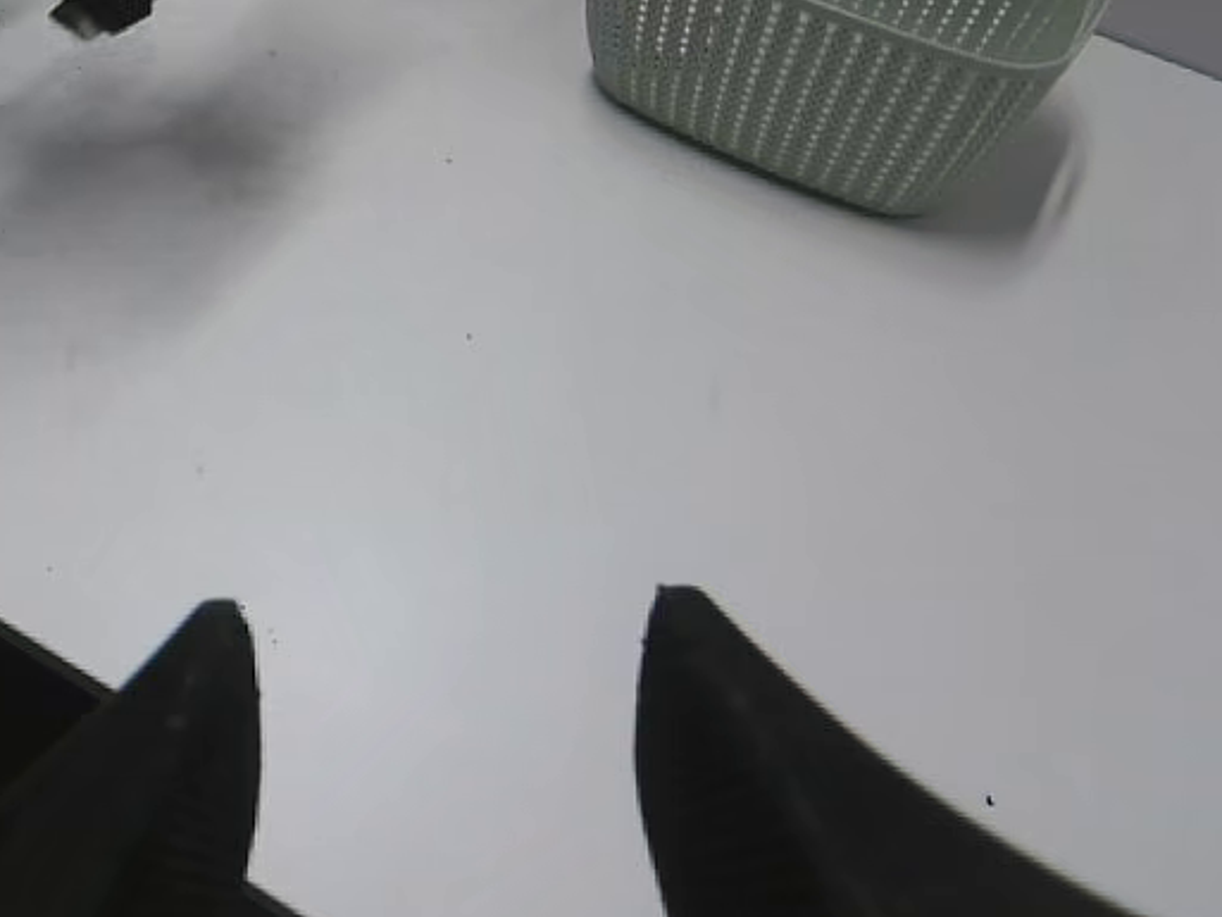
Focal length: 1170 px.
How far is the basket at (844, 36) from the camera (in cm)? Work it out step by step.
Physical size ≈ 19.2 cm
Edge pixels: (591, 66), (1068, 66)
Apparent size = 1068 - 591 = 477 px
Distance from the camera = focal length * physical size / apparent size = 1170 * 19.2 / 477 = 47.1 cm
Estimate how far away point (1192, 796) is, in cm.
35.4
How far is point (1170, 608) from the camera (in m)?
0.394
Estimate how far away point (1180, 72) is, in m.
0.581
